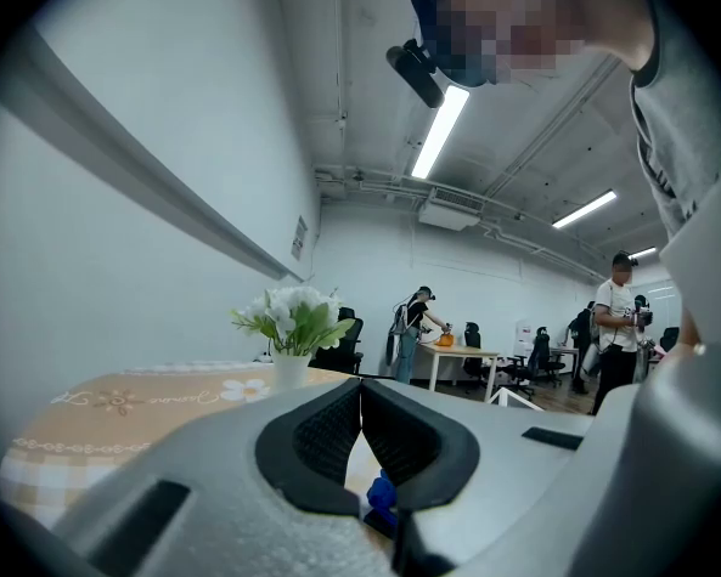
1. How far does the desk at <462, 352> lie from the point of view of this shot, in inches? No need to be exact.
75 in
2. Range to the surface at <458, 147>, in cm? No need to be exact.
197 cm
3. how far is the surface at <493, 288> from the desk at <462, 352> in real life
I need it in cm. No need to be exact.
196 cm
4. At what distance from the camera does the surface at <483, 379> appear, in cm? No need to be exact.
262 cm
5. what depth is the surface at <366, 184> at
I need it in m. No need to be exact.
2.67 m
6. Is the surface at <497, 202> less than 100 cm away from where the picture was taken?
no
